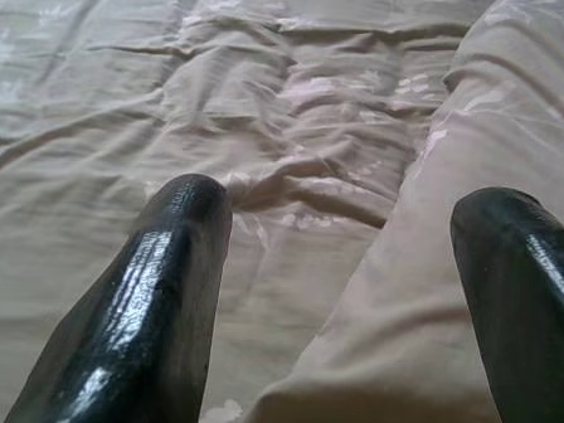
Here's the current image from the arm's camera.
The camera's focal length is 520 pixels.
In the real scene, the point at (429, 152) and the point at (339, 4) are separated by 38.1 cm, point to point.
Going straight from the point at (369, 331) to the point at (348, 344) covers 1.4 cm.
Comparing the point at (369, 331) with the point at (190, 199), the nearer to the camera is the point at (190, 199).
Going straight from the point at (535, 225) to the point at (398, 359) covers 21.4 cm.
The distance from the camera to the point at (339, 4) is 72.1 cm.
The distance between the lens and the point at (429, 152) is 43.9 cm.
Looking through the camera, the point at (398, 359) is about 27.7 cm away.
